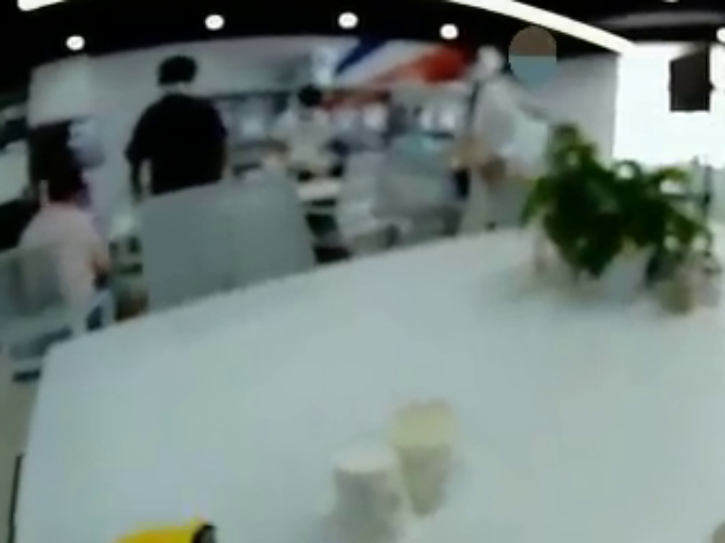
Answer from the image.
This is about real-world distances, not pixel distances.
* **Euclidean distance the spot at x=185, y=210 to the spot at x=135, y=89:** 4.15m
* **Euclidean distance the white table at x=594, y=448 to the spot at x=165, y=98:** 2.48m
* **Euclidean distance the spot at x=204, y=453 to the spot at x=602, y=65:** 6.26m
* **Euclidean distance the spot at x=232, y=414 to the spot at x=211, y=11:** 5.04m
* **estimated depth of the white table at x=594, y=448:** 0.41m
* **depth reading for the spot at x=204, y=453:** 0.49m
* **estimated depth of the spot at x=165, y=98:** 2.20m
